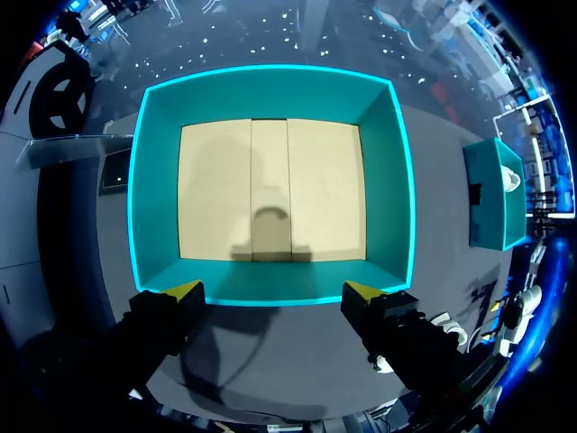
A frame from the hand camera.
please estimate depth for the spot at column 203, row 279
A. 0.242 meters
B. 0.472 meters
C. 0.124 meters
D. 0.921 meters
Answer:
A
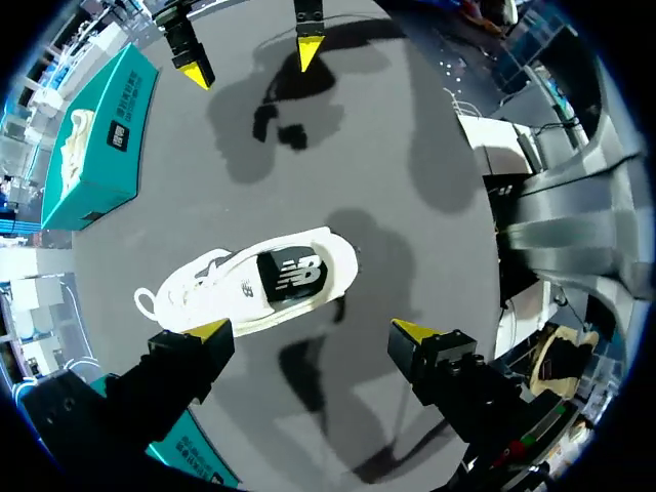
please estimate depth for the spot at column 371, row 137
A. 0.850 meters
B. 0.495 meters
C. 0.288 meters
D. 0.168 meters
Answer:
C
